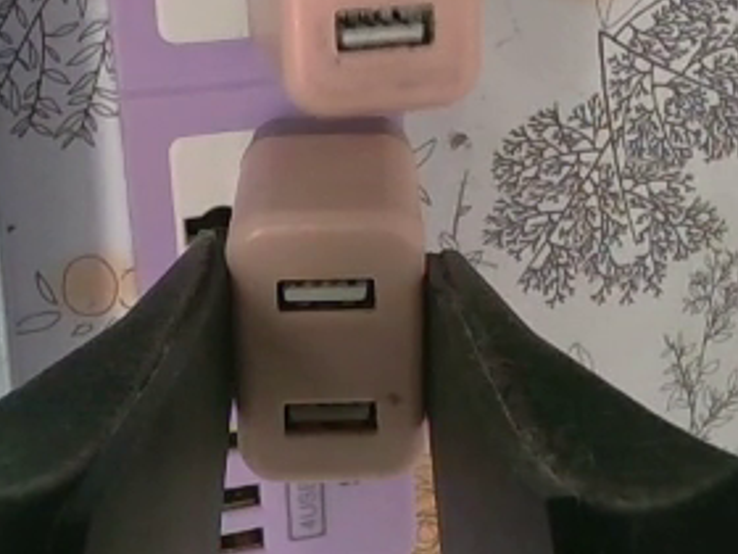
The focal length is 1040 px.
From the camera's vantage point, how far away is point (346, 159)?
0.145 meters

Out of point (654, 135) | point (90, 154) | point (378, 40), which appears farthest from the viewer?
point (654, 135)

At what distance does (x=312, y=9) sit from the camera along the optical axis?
4.81 inches

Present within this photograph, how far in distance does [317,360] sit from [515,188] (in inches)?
3.94

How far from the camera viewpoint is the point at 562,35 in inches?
8.42

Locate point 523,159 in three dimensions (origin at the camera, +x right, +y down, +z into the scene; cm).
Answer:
(3.3, -2.5, 22.2)

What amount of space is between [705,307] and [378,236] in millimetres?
142

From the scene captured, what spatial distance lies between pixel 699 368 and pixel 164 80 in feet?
0.499

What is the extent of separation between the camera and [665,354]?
250mm

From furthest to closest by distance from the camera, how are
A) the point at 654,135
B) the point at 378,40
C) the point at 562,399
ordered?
the point at 654,135
the point at 378,40
the point at 562,399

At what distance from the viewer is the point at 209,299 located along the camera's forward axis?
120 millimetres

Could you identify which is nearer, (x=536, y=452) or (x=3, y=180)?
(x=536, y=452)

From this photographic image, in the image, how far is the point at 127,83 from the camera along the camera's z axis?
0.544 ft

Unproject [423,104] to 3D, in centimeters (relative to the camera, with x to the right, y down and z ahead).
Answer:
(0.7, -2.2, 13.1)

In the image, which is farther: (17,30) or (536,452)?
(17,30)

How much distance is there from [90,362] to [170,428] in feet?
0.059

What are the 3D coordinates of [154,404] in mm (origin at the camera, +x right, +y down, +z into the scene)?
(-18, 11, 91)

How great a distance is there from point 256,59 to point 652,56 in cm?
9.6

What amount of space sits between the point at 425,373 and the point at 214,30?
0.067 m

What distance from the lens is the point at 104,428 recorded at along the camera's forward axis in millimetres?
83

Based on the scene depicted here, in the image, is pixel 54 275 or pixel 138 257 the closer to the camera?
pixel 138 257

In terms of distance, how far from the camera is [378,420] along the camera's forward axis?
141 millimetres

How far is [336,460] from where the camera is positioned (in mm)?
143
